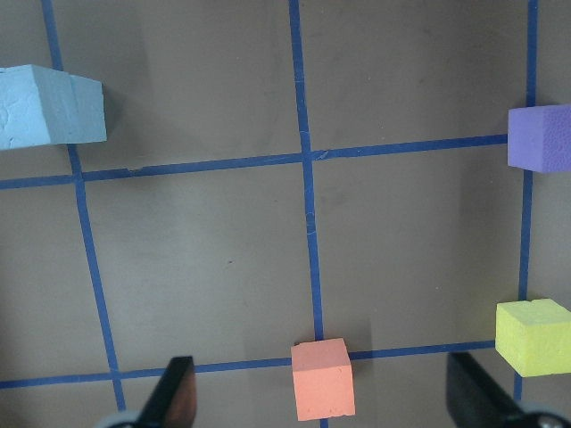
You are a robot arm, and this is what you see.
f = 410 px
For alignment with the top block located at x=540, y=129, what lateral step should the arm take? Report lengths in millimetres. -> 218mm to the right
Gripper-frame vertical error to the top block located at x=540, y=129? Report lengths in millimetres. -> 110mm up
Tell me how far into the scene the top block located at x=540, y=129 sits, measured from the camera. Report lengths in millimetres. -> Around 377mm
